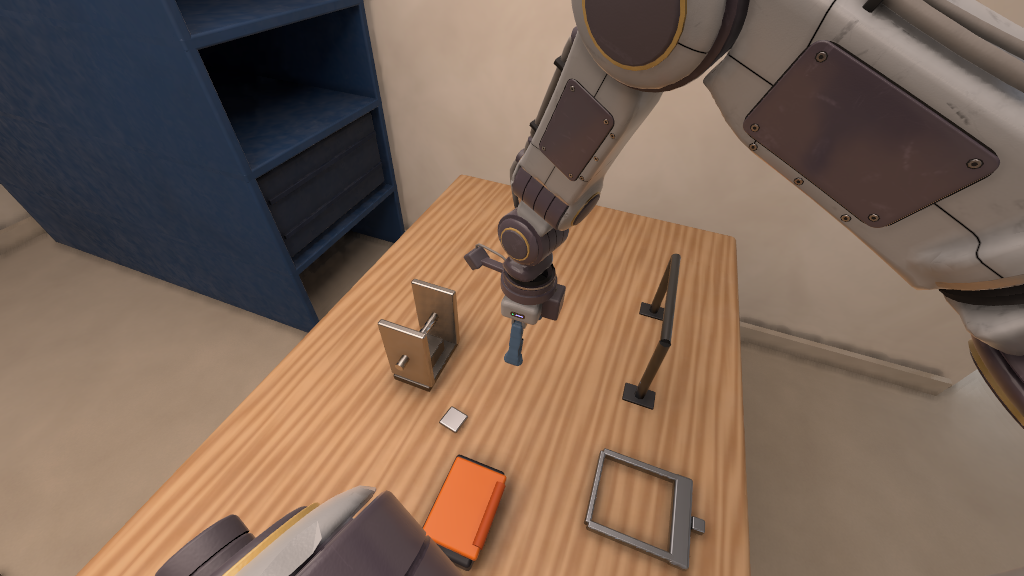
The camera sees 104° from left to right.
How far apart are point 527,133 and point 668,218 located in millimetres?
696

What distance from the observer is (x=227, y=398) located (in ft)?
5.242

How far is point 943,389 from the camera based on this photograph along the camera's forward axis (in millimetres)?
1702

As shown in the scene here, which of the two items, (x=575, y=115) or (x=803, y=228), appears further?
(x=803, y=228)

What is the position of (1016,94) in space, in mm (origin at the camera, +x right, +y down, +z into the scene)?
(170, -65, 136)

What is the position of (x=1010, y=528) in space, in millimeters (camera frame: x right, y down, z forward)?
(1692, 816, 1370)

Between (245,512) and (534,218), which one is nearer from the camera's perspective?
(534,218)

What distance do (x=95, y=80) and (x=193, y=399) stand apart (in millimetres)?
1127

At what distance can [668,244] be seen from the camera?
114.2 cm

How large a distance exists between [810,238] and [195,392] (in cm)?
249.3

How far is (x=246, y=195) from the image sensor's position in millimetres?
1321

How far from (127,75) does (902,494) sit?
2838 mm

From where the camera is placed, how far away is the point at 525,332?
0.894m

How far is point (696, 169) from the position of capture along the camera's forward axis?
1.543 m

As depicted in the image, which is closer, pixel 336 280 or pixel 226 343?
pixel 226 343

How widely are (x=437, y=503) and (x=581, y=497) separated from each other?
0.756 feet

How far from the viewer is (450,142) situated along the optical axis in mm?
1850

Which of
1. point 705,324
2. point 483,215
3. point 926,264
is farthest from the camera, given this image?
point 483,215

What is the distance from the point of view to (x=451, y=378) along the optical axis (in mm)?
803

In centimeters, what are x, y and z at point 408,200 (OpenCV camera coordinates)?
(-55.9, -47.3, 218.0)

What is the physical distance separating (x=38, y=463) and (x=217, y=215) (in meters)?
1.043

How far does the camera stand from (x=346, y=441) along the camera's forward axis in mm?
704

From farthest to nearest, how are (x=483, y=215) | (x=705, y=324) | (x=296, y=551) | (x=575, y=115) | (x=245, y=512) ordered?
1. (x=483, y=215)
2. (x=705, y=324)
3. (x=245, y=512)
4. (x=575, y=115)
5. (x=296, y=551)
